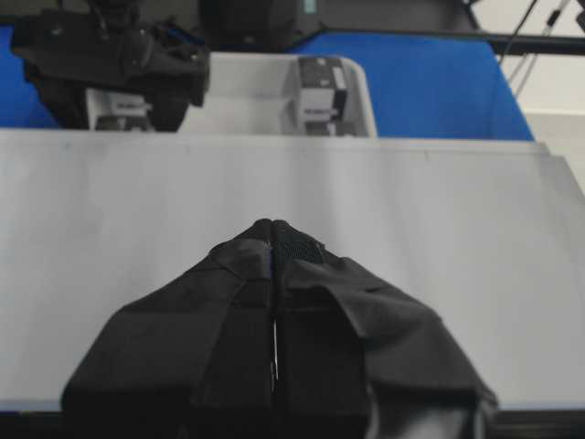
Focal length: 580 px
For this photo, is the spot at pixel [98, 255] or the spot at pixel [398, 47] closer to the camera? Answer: The spot at pixel [98, 255].
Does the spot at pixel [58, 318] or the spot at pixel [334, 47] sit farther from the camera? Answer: The spot at pixel [334, 47].
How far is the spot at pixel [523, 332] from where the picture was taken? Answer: About 0.375 m.
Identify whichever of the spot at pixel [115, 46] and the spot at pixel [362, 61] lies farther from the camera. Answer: The spot at pixel [362, 61].
